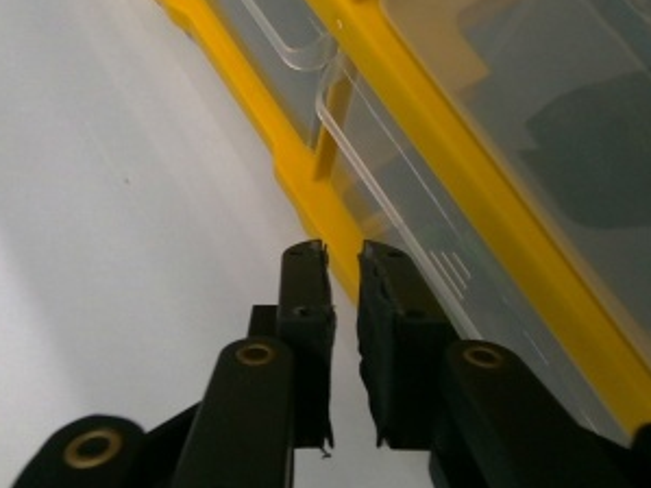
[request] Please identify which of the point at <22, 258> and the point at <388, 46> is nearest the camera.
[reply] The point at <388, 46>.
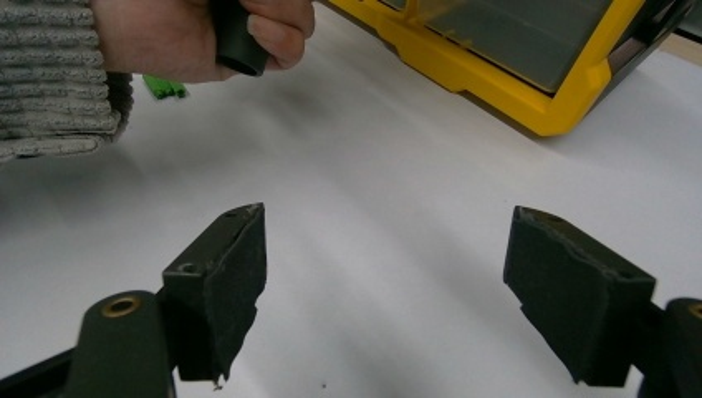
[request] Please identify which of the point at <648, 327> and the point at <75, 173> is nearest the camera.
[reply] The point at <648, 327>.
